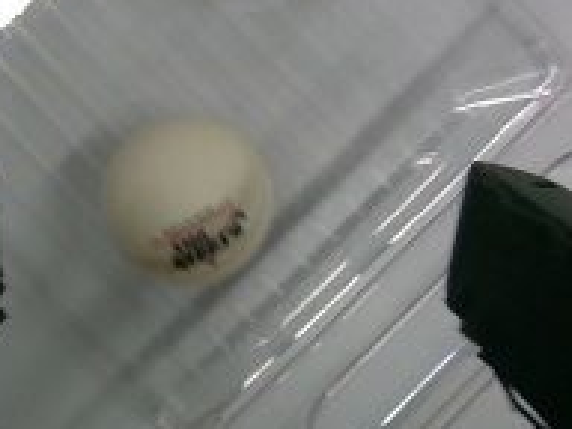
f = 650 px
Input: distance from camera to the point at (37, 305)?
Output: 17.3cm
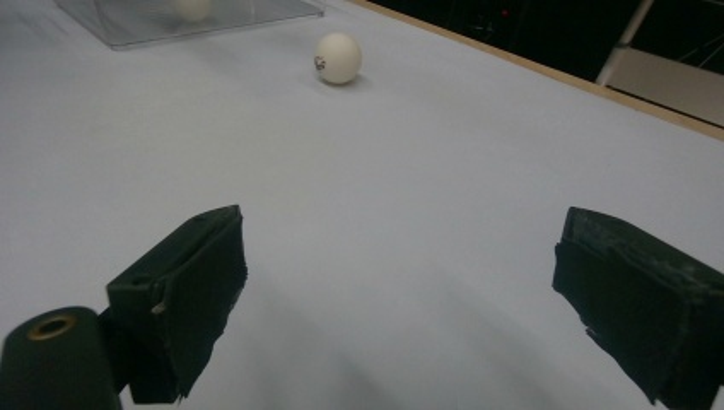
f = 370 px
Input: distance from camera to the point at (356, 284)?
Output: 16.7cm
